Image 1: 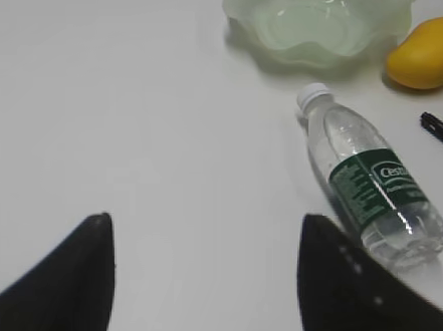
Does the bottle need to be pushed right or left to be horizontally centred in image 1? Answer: Left
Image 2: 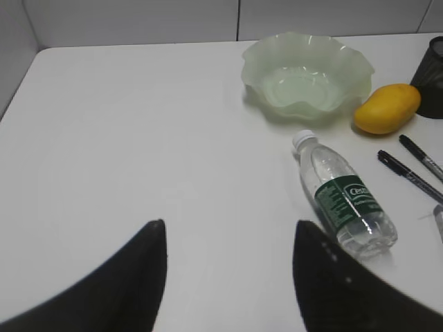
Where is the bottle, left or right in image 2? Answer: Right
